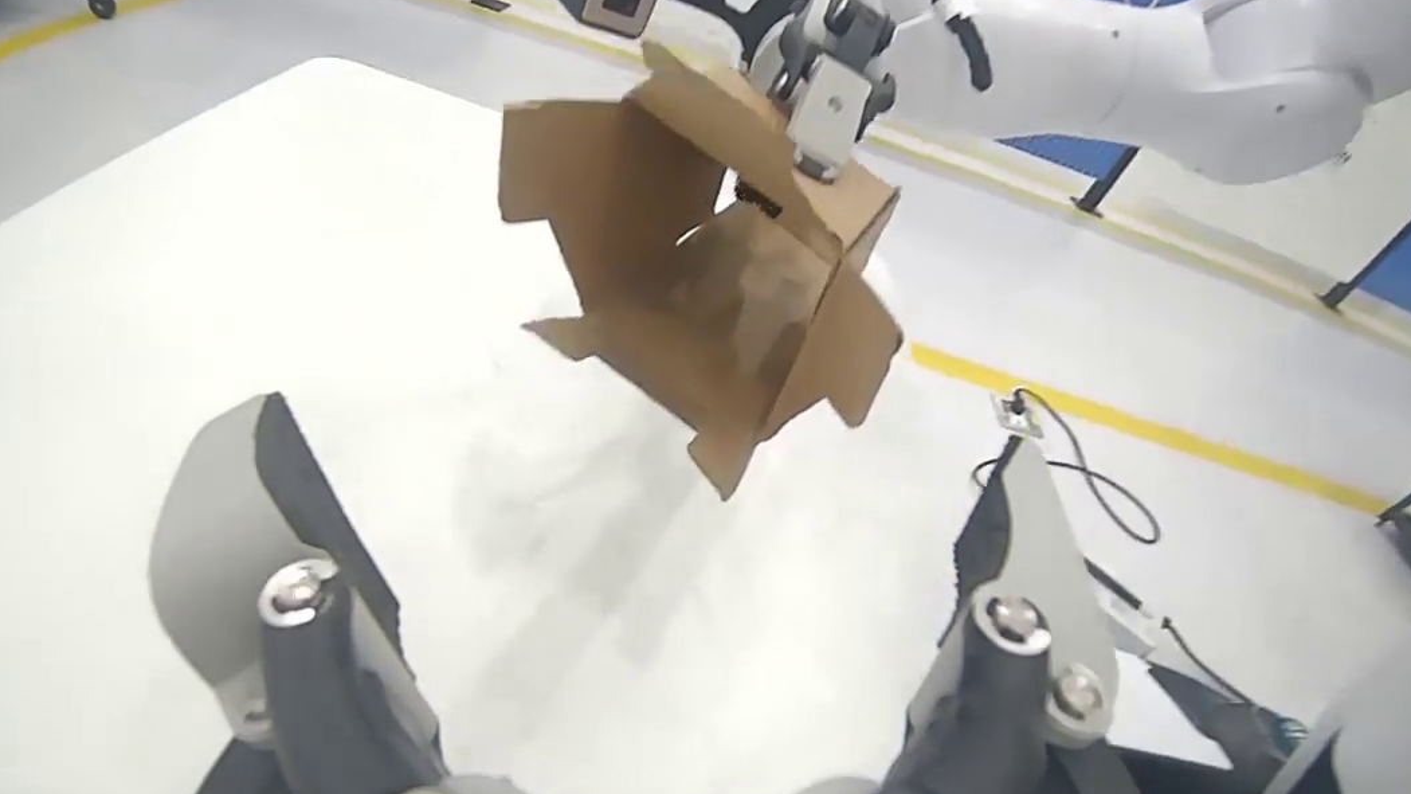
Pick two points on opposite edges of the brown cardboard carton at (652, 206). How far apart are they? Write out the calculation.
True span ≈ 12.3 cm
Edge pixels: (534, 103), (873, 399)
Apparent span = sqrt((873 - 534)^2 + (399 - 103)^2) = 450 px
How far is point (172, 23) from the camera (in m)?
1.89
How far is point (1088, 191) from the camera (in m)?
2.94
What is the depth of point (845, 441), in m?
0.44
